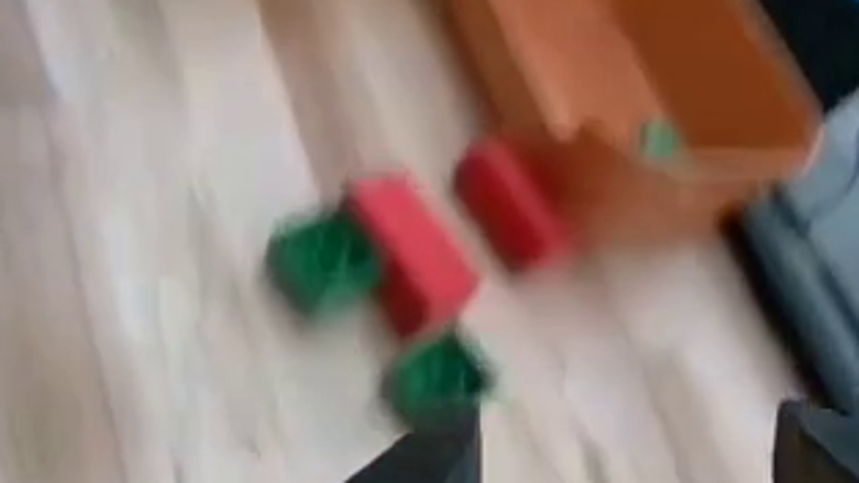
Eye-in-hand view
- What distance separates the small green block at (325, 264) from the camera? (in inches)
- 13.3 inches
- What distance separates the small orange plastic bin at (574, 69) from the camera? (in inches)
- 19.9 inches
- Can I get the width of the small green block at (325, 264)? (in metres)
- 0.039 metres
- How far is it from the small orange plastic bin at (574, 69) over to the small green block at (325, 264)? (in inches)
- 8.9 inches
